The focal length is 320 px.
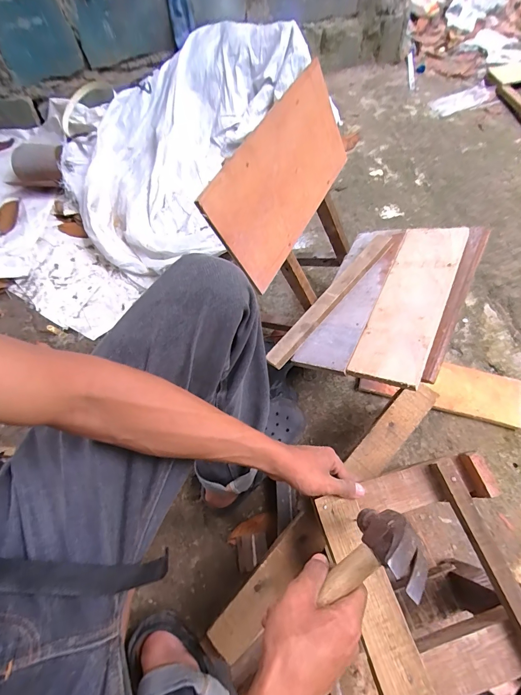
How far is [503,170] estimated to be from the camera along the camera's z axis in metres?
1.055

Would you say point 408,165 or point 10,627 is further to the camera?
point 408,165

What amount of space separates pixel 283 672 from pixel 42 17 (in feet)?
4.518

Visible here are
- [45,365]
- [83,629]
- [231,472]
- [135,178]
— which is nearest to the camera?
[45,365]

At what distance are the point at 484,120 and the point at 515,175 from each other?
0.292 meters

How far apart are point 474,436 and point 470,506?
0.358 m

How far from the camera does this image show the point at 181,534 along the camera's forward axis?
0.659 metres

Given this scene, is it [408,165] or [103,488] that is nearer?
[103,488]

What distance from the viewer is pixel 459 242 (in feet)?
1.982

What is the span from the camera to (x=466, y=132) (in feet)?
3.798

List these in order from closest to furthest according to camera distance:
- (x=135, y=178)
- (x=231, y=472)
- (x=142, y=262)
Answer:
(x=231, y=472) < (x=142, y=262) < (x=135, y=178)

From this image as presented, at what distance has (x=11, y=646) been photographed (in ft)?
0.872

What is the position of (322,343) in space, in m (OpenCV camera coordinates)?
(0.115, -0.007, 0.604)

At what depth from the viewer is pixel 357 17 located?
1237mm

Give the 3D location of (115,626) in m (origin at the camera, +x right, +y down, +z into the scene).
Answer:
(-0.142, 0.274, 0.319)

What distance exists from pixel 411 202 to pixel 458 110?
540 millimetres

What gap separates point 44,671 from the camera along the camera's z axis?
27.9 cm

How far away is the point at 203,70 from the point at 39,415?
1235 mm

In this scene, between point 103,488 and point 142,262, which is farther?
point 142,262

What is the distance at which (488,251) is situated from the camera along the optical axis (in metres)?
0.920

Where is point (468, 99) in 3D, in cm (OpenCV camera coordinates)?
(78.6, -93.7, 122.4)

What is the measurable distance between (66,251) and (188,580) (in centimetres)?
89.6

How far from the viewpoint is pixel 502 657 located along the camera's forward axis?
0.377 meters
